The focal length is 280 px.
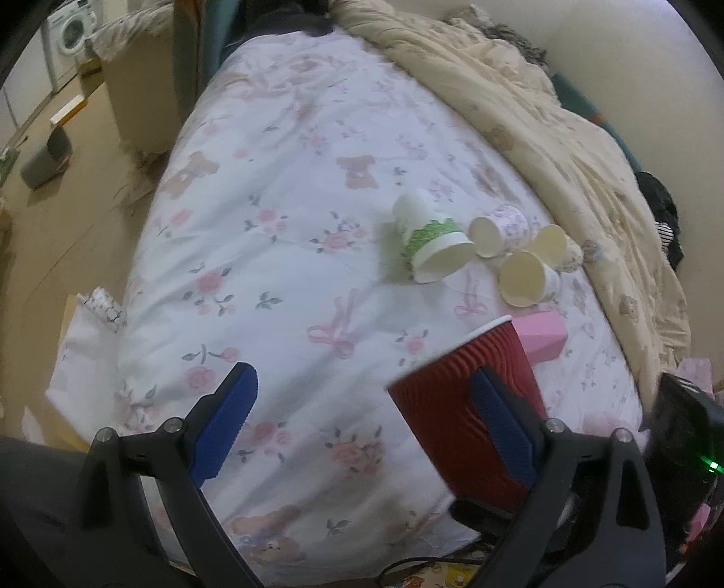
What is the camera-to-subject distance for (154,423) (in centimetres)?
13.5

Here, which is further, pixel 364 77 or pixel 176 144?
pixel 364 77

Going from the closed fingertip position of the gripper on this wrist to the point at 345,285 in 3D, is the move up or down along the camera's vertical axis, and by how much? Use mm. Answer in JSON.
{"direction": "up", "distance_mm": 39}

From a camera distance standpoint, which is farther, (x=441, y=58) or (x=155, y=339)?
(x=441, y=58)

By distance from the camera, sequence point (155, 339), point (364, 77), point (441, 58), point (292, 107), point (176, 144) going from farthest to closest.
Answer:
point (441, 58) > point (364, 77) > point (292, 107) > point (176, 144) > point (155, 339)

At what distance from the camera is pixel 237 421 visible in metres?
0.091

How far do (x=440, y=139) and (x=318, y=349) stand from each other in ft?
1.369

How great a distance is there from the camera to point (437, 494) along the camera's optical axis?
198 mm

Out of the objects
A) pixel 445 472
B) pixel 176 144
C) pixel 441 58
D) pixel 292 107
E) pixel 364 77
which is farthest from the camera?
pixel 441 58

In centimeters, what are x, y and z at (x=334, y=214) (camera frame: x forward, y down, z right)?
(28.9, -8.1, -3.1)

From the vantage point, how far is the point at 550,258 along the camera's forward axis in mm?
350

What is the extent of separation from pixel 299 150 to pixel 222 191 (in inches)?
4.49

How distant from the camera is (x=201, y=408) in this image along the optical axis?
0.076 m

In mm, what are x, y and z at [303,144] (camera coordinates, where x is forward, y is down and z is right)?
(306, -182, -75)

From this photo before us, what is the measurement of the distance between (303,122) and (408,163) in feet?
0.523

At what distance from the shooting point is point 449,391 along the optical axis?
0.383ft

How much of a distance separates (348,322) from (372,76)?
0.499 meters

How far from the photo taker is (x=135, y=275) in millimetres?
182

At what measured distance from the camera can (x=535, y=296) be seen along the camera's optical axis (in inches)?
11.54

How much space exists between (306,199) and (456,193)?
0.231 metres

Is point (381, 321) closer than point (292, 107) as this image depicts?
Yes

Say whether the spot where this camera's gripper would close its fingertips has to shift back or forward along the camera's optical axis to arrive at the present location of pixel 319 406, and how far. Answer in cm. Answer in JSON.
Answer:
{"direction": "forward", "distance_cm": 7.7}

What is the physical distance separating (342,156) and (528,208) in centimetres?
33.6

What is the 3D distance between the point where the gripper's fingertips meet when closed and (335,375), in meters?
0.102

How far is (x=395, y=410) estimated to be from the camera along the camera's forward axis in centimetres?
23.1

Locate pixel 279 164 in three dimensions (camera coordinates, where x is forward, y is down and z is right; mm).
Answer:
(280, -141, -94)

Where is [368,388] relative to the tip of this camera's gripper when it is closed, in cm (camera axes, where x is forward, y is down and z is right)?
(10.0, 5.0, 0.4)
